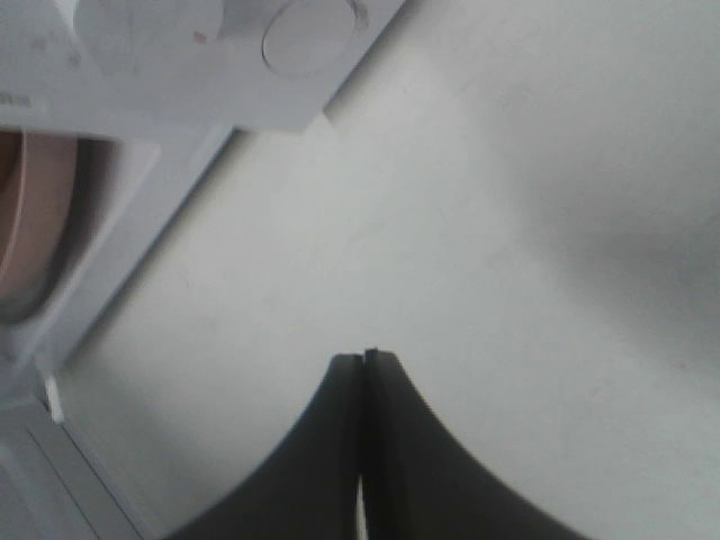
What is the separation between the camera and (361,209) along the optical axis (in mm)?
231

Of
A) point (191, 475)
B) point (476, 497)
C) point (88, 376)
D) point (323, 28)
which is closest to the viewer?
point (476, 497)

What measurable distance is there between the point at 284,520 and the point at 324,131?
19.8 cm

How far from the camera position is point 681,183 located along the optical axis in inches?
6.11

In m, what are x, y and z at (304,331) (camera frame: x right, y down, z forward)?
(-0.025, 0.038, 0.255)

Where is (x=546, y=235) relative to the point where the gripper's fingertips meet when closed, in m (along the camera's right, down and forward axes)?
(0.059, -0.035, 0.060)

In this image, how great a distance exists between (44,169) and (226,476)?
0.577ft

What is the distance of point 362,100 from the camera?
0.228m

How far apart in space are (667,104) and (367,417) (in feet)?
0.403

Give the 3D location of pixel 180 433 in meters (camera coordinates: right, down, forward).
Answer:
(-0.102, 0.106, 0.324)

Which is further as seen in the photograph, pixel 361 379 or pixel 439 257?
pixel 439 257

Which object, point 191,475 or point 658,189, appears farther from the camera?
point 191,475

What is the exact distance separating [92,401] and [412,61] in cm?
32.9

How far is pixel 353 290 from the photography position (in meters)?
0.235

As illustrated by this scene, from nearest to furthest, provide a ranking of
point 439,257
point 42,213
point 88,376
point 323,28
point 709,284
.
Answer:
1. point 709,284
2. point 323,28
3. point 439,257
4. point 42,213
5. point 88,376

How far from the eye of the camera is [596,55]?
168 mm

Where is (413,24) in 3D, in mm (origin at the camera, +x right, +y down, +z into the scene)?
(20, -83, 210)

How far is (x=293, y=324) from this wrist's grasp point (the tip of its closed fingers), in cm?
14.3

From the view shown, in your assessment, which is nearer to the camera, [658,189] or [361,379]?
[361,379]

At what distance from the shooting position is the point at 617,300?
16.7 centimetres

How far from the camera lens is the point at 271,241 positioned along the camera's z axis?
26.8cm

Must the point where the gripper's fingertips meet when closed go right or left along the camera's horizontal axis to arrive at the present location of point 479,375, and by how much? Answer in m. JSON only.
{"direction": "right", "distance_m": 0.042}

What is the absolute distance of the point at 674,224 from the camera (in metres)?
0.157

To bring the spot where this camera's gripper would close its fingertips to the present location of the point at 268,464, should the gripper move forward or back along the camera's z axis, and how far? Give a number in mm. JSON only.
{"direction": "back", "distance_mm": 44}

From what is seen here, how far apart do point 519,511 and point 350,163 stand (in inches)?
7.19

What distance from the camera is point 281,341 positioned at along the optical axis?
266 mm

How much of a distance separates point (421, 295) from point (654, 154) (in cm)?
9.1
